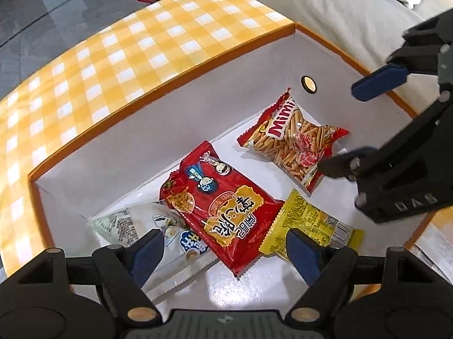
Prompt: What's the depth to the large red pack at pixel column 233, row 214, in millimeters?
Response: about 249 millimeters

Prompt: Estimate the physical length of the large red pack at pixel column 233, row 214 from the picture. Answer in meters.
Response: about 0.112 meters

